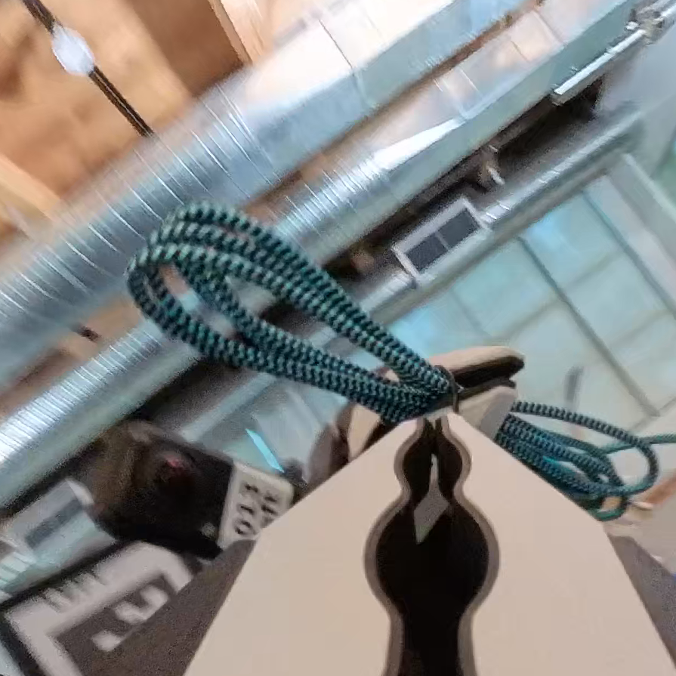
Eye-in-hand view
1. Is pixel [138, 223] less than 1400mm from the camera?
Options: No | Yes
No
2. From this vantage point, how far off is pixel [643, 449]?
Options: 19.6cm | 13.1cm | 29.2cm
19.6cm
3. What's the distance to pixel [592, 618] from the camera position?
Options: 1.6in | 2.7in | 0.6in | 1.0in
2.7in
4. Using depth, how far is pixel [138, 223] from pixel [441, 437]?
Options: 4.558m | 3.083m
3.083m
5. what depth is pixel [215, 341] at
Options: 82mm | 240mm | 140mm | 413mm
140mm
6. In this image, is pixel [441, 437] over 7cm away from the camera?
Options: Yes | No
Yes
